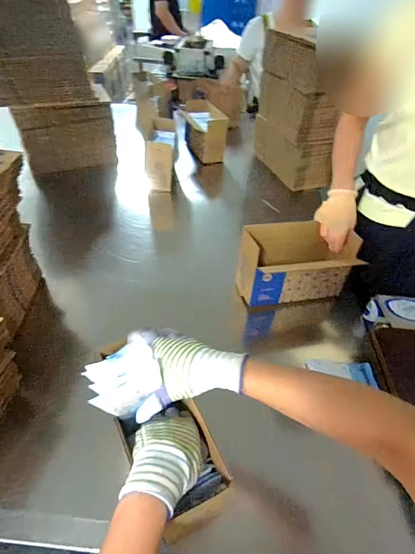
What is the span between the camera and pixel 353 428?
345mm

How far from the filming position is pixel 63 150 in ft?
3.921

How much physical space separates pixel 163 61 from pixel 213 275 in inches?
64.16

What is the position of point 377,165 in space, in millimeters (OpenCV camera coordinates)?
(381, -251, 721)

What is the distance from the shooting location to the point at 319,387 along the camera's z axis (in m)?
0.372

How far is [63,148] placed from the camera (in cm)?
119.3

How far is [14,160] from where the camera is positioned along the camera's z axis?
582mm

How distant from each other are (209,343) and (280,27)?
1.746 meters

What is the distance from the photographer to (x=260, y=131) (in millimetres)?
1334

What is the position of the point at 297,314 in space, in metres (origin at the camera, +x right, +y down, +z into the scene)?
(0.230, 0.095, 0.819)

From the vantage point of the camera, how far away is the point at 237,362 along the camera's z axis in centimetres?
39.4

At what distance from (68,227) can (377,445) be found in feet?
4.326

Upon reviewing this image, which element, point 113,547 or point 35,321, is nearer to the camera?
point 113,547

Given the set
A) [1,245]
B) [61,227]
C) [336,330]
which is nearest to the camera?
[1,245]

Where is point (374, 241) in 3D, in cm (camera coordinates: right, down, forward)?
(40.4, -8.4, 77.4)

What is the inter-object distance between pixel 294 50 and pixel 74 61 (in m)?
0.707

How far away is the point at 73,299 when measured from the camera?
1406 millimetres

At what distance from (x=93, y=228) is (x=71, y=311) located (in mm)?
377

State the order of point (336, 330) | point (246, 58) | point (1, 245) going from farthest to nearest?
point (246, 58) > point (336, 330) > point (1, 245)

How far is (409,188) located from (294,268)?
0.290 metres

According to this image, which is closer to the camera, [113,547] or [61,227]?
[113,547]

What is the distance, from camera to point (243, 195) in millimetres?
1447

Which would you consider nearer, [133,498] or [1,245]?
[133,498]
